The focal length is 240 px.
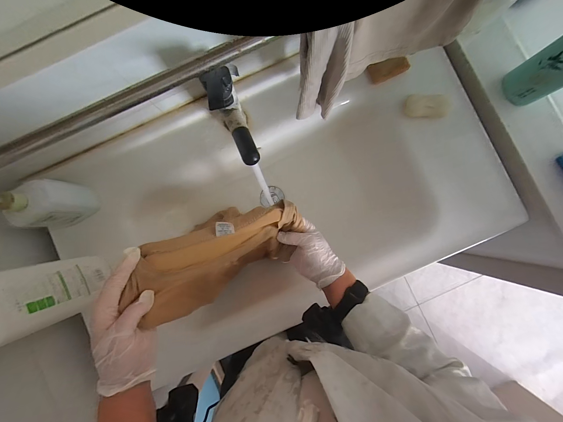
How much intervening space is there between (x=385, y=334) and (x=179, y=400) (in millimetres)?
273

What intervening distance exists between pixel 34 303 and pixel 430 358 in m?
0.534

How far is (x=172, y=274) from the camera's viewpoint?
321 mm

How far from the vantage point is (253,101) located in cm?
49.9

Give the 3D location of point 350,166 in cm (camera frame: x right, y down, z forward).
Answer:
(17.2, -11.1, 60.0)

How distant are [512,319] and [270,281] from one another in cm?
147.3

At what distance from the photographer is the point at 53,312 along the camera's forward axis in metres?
0.359

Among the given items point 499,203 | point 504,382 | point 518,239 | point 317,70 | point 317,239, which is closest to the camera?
point 317,70

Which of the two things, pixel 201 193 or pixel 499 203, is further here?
pixel 201 193

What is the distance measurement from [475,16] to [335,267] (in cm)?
54.3

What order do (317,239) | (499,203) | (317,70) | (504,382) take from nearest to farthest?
(317,70) → (317,239) → (499,203) → (504,382)

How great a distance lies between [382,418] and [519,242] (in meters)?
0.591

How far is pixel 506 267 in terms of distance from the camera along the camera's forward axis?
0.609 metres

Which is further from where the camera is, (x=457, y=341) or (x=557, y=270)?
(x=457, y=341)

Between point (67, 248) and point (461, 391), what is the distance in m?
0.679

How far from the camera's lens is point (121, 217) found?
0.505 m

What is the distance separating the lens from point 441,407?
18.2 centimetres

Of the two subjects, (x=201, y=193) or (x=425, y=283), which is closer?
(x=201, y=193)

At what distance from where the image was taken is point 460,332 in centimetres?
125.5

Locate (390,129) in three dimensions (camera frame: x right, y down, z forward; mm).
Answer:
(234, -177, 523)

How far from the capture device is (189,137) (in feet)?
1.652

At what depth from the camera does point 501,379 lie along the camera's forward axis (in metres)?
1.200

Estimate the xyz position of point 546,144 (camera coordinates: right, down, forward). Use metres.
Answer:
(0.493, -0.124, 0.451)
